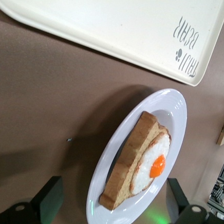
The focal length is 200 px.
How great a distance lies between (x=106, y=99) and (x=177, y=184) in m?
0.120

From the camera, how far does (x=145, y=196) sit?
0.329 m

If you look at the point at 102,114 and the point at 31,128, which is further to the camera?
the point at 102,114

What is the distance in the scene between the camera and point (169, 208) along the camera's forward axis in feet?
0.443

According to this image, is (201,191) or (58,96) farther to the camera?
(201,191)

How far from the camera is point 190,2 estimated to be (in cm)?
27.4

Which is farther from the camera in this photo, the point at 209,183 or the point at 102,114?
the point at 209,183

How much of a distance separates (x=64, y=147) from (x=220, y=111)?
60.7cm

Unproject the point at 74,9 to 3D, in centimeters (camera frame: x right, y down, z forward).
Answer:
(-2.9, -8.0, 15.7)

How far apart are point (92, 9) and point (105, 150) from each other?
127 mm

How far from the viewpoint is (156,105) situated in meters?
0.247

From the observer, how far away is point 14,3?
127 millimetres

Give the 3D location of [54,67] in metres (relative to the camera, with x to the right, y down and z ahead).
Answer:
(-0.046, -0.036, 0.164)

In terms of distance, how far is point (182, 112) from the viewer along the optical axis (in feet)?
1.007

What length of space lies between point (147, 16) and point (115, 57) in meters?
0.061

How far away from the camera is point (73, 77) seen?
181 millimetres

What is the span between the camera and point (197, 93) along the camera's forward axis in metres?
0.426

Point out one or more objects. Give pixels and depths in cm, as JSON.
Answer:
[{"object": "plate", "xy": [115, 217], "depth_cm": 27.2}]
